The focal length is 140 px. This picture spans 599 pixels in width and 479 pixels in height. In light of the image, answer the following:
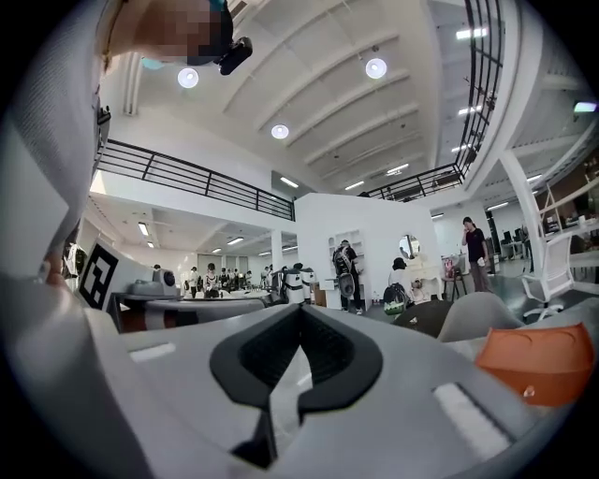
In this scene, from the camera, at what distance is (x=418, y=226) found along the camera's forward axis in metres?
2.58

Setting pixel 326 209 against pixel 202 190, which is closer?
pixel 202 190

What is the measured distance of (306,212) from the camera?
4580mm

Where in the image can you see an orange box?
(535, 362)

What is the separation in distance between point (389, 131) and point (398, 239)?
4782 millimetres

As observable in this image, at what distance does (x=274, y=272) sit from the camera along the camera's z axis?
341.8 cm

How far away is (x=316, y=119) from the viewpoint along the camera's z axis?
415.7 centimetres

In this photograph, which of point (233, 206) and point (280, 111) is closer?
point (233, 206)

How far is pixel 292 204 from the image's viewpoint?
513.7 centimetres

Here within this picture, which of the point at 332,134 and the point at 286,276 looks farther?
the point at 332,134

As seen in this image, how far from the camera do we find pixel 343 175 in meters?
7.18

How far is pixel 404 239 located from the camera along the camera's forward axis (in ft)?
8.96

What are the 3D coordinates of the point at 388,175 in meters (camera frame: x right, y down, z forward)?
(4.471, -3.179, 6.414)

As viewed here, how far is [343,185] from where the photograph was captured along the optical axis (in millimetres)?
7920

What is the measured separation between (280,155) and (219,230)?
3.73 meters

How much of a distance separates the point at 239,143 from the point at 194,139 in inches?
58.10

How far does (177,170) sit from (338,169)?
6.54 metres

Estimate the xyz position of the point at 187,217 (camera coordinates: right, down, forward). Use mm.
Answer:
(-2829, -459, 2897)
